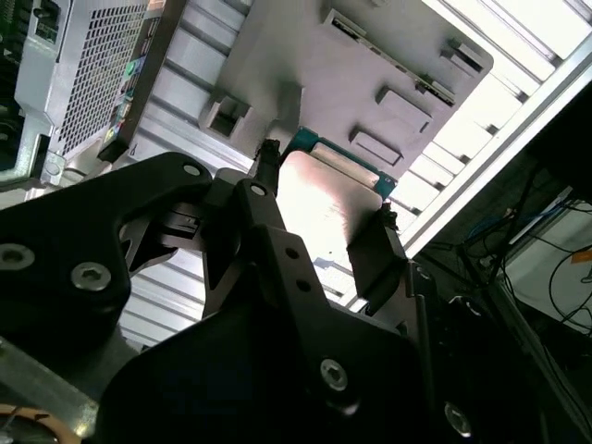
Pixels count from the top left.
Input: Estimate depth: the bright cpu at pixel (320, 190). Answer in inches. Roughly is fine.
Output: Around 6 in.
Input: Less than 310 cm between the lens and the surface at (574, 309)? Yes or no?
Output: yes
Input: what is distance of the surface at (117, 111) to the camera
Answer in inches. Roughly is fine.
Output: Approximately 13 in.
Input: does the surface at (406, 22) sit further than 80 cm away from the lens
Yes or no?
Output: no
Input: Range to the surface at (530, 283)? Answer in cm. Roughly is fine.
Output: Its depth is about 141 cm.
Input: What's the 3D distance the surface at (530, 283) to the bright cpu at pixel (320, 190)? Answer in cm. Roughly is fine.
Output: 159 cm or so.
